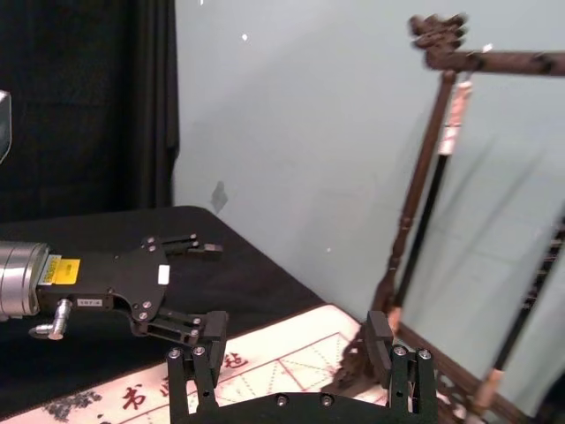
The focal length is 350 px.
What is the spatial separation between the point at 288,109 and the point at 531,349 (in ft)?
1.425

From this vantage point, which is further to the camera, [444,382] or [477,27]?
[477,27]

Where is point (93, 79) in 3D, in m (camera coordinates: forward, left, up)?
(0.749, 0.408, 0.287)

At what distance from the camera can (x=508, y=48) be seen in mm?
312

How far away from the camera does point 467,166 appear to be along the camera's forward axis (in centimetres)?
35.1

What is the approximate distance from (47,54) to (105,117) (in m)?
0.158

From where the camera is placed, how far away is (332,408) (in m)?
0.102

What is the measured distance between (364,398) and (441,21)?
0.357m

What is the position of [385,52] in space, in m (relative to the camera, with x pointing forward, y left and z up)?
(0.410, -0.124, 0.189)

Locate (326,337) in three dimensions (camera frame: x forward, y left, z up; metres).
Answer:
(0.444, -0.058, -0.161)

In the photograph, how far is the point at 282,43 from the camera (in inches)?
21.43

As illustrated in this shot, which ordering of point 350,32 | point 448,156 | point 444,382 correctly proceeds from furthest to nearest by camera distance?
point 350,32 → point 444,382 → point 448,156

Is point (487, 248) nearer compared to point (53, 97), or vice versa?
point (487, 248)

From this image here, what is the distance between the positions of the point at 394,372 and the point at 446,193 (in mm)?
289

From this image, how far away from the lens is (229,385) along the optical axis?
358 mm

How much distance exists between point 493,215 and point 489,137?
75 millimetres

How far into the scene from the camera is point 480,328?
1.179 feet

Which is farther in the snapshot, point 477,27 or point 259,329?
point 259,329

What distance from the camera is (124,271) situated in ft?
0.944

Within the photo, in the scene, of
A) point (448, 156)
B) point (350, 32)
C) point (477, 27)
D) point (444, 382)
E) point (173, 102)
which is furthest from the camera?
point (173, 102)

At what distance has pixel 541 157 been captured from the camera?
0.301m

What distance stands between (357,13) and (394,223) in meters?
0.266

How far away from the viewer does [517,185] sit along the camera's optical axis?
1.044 ft
